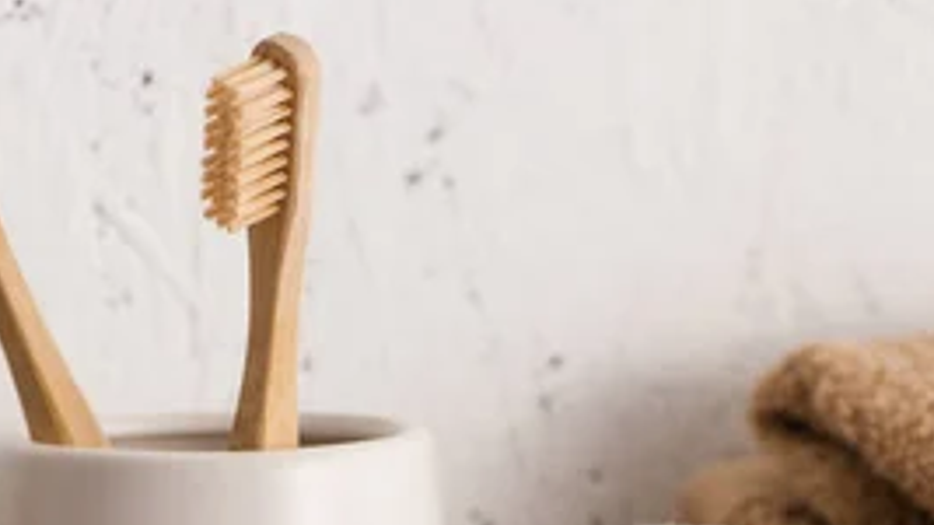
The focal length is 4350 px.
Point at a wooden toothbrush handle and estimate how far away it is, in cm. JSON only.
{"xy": [12, 313], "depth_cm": 66.5}
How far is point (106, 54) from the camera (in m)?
0.73
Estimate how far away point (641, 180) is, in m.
0.77
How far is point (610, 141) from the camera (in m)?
0.77
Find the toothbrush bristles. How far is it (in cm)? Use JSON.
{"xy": [246, 145], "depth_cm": 64.8}
